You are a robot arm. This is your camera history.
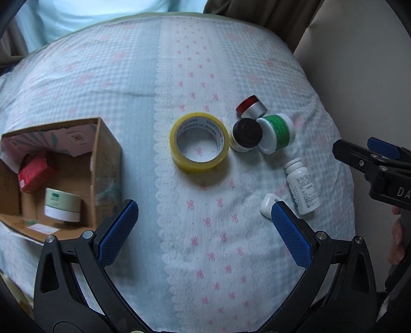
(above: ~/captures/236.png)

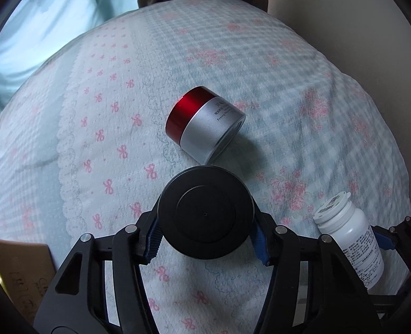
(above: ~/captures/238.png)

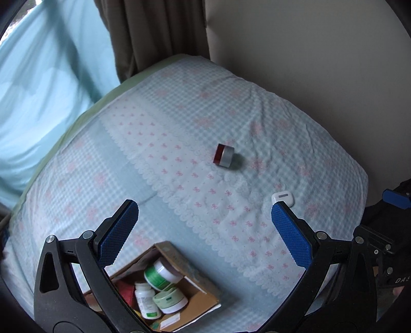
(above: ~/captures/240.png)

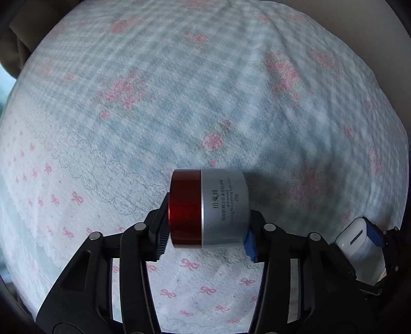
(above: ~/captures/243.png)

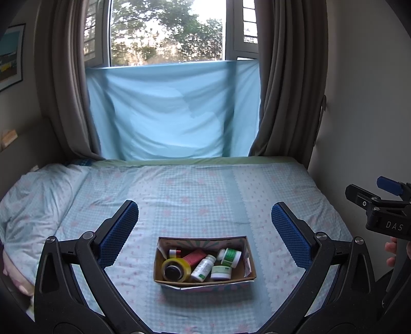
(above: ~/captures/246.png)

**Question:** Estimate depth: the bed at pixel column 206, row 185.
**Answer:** That's 84 centimeters.

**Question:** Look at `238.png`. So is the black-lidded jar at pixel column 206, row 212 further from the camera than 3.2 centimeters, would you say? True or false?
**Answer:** true

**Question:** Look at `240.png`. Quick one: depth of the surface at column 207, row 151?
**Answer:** Roughly 43 centimeters from the viewpoint.

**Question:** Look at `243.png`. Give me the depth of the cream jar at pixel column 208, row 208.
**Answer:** The depth is 8 centimeters.

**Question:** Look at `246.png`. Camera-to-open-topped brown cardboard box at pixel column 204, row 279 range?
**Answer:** That's 43 centimeters.

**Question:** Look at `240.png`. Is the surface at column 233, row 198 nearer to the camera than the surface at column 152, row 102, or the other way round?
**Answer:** The surface at column 233, row 198.

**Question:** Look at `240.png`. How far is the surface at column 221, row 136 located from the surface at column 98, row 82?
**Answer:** 75 centimeters

